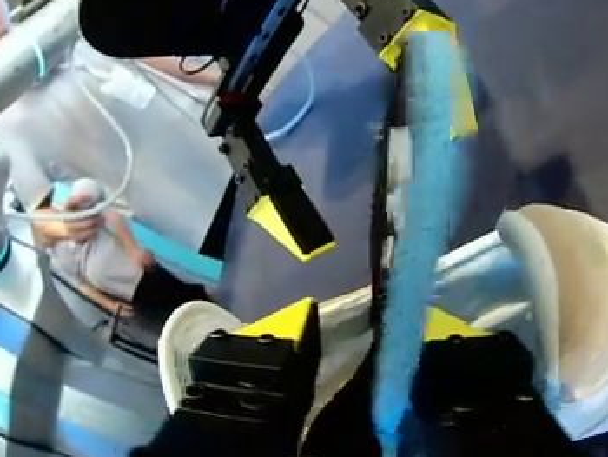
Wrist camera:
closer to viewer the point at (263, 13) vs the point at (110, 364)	the point at (263, 13)
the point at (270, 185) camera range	16.9 cm
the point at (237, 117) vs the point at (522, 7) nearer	the point at (237, 117)
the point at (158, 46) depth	14.8 cm
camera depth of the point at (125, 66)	67.1 cm
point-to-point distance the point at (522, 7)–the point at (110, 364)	93.5 cm
